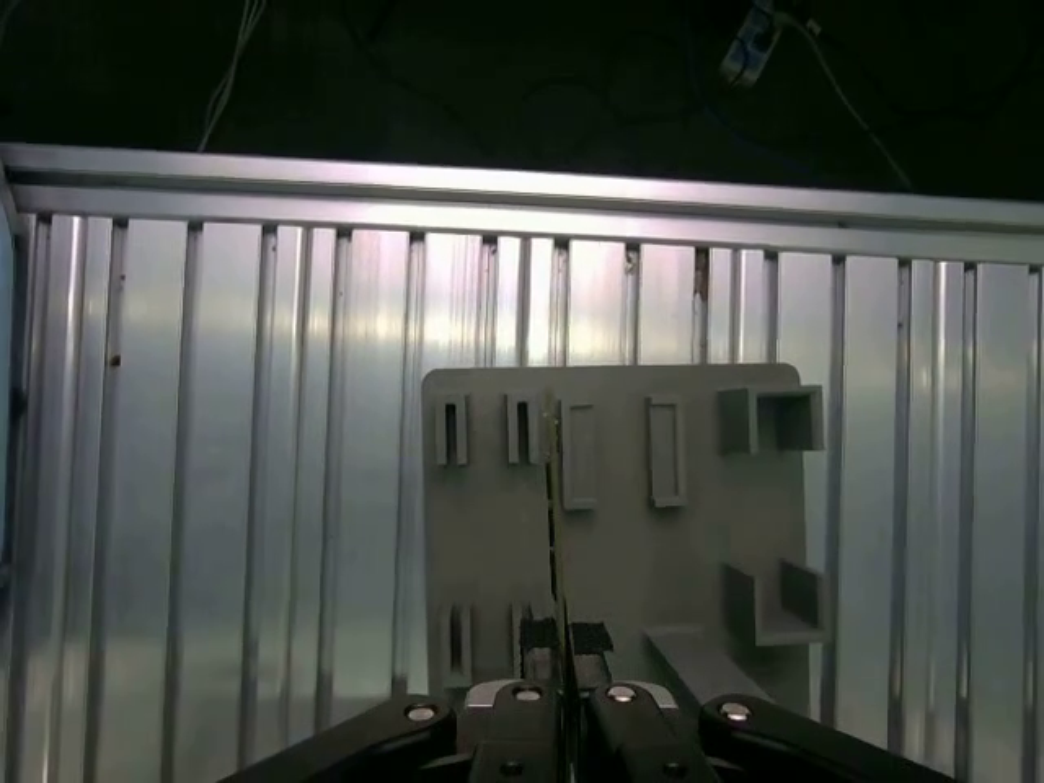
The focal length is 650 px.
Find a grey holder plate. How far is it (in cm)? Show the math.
Location: (682, 472)
Edges: (426, 537), (803, 530)
Size in the image = sqrt((803 - 426)**2 + (537 - 530)**2) = 377 px
Physical size ~ 20.4 cm
Distance = focal length * physical size / size in the image = 650 * 20.4 / 377 = 35.2 cm
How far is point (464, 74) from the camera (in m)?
1.152
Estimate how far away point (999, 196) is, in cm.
122.4
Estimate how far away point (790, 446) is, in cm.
34.0
